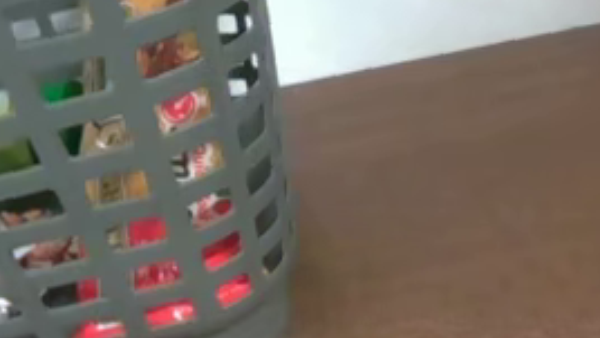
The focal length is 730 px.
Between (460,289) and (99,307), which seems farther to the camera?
(460,289)

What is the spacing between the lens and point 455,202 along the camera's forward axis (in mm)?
434

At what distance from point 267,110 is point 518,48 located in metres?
0.362

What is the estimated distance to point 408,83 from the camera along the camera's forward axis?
589mm

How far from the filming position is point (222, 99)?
0.279m

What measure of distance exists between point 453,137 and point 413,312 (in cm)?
17.3

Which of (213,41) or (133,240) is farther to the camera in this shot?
(133,240)

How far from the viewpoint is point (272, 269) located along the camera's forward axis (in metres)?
0.348

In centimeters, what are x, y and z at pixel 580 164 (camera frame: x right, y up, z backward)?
(17.4, 0.3, -44.1)

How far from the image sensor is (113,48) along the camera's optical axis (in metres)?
0.250

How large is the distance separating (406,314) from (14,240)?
18.5cm

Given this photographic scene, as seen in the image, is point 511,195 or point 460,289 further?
point 511,195

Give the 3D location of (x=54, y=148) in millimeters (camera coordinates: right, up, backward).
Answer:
(-89, 8, -269)

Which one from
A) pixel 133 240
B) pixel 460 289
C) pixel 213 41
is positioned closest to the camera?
pixel 213 41

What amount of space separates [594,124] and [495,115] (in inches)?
2.71

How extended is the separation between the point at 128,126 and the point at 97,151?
0.056 ft

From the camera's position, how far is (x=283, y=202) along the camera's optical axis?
0.336 m

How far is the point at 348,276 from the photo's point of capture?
0.398m

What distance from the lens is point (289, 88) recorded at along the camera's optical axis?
0.629 m

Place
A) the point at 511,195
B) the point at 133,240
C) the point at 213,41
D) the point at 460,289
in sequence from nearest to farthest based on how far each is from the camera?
1. the point at 213,41
2. the point at 133,240
3. the point at 460,289
4. the point at 511,195

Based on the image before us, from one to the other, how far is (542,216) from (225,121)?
0.210 metres

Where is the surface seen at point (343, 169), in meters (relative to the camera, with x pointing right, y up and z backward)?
(0.030, 0.000, -0.495)

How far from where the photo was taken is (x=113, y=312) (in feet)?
1.041
